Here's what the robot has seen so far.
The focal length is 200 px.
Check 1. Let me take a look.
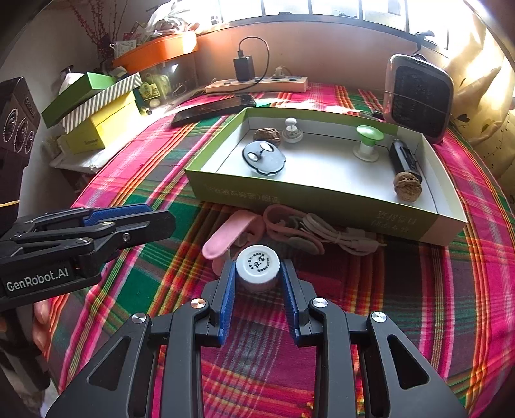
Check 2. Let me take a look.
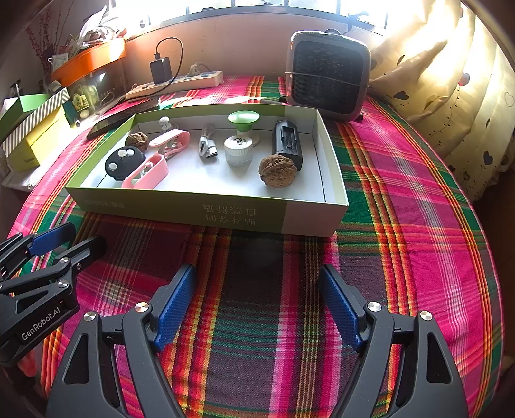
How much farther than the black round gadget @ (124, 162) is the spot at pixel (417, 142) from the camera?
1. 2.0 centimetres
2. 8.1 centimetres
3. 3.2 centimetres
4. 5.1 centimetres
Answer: 2
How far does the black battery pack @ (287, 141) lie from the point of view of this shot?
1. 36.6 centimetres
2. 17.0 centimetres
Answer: 2
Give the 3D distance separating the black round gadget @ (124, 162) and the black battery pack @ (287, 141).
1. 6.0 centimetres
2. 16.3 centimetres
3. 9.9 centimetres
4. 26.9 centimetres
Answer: 2
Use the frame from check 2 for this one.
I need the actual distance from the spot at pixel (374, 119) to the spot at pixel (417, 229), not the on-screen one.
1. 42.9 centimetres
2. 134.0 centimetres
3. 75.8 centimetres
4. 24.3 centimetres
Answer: 4
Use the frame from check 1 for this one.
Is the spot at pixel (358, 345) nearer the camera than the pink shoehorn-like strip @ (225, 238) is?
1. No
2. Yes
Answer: 2
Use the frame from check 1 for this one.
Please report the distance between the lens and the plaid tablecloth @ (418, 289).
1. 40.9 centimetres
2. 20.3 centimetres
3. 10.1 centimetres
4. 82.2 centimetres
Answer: 3
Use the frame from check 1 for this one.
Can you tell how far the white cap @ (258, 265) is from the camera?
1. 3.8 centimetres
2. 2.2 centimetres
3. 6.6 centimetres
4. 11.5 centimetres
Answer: 4
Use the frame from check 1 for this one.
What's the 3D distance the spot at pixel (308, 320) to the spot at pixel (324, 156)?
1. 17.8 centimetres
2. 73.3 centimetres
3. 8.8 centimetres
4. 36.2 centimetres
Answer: 1
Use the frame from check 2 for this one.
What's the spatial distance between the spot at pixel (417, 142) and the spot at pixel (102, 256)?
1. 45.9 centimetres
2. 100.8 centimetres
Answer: 1
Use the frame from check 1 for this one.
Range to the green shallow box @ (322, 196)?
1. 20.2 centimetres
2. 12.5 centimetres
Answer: 2
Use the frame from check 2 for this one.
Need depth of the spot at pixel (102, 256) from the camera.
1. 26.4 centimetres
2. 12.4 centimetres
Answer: 2
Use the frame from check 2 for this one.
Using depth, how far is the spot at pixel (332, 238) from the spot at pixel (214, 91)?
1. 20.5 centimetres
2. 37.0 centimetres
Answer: 2
